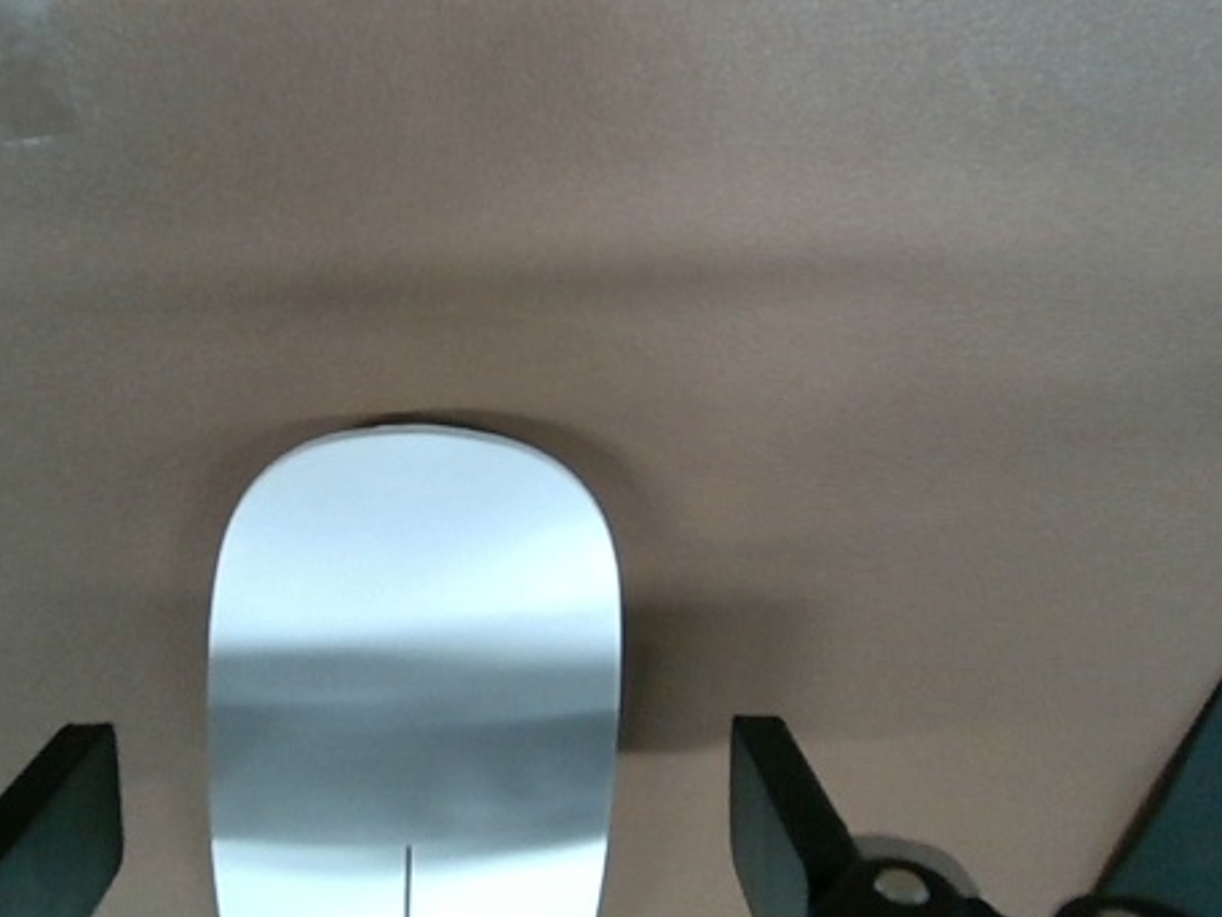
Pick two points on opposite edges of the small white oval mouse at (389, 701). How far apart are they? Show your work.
Physical size: about 5.8 cm
Endpoints: (209, 701), (616, 701)
Apparent size = 616 - 209 = 407 px
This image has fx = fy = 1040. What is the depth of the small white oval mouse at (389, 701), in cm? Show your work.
Distance = focal length * physical size / apparent size = 1040 * 5.8 / 407 = 14.8 cm
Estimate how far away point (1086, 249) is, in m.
0.146
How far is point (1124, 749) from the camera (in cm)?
17.3
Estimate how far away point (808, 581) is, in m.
0.161
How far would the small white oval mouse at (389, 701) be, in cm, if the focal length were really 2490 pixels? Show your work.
Distance = focal length * physical size / apparent size = 2490 * 5.8 / 407 = 35.5 cm
